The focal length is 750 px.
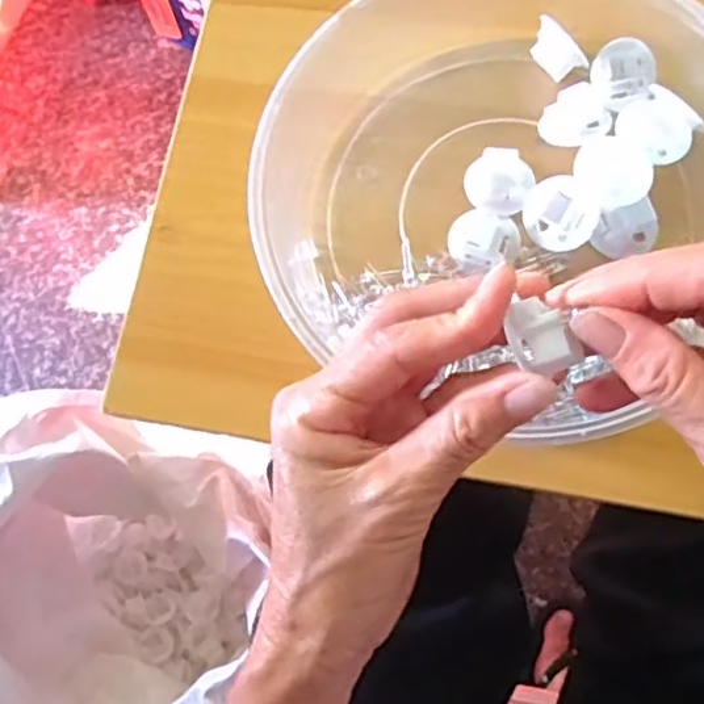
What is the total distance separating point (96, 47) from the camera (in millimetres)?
1011

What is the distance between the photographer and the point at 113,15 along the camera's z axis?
102.2 centimetres

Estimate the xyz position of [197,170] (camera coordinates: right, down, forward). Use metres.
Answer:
(-0.078, -0.092, 0.380)

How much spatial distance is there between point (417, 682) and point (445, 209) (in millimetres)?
255

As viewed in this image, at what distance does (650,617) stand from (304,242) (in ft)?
0.996

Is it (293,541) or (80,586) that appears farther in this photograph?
(80,586)

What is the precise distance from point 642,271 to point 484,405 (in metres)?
0.060

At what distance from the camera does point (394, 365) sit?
0.234 meters

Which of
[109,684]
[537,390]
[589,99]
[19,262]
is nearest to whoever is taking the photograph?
[537,390]

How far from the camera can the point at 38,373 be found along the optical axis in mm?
905

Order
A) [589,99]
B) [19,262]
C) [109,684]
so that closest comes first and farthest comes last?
[589,99] → [109,684] → [19,262]

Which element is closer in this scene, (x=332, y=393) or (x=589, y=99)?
(x=332, y=393)

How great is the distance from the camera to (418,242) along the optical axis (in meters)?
0.359

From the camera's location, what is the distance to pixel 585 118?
35.6 cm

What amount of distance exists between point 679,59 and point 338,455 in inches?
10.13

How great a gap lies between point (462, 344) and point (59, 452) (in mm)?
423

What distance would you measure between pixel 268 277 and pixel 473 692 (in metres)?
0.270

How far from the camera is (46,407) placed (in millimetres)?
584

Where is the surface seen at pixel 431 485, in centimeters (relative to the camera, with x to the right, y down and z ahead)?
(2.5, 4.2, 23.5)

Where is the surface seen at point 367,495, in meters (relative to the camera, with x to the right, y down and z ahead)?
(0.005, 0.045, 0.236)

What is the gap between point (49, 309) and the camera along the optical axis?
92.2 cm

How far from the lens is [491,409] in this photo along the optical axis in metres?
0.231

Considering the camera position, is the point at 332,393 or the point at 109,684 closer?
the point at 332,393
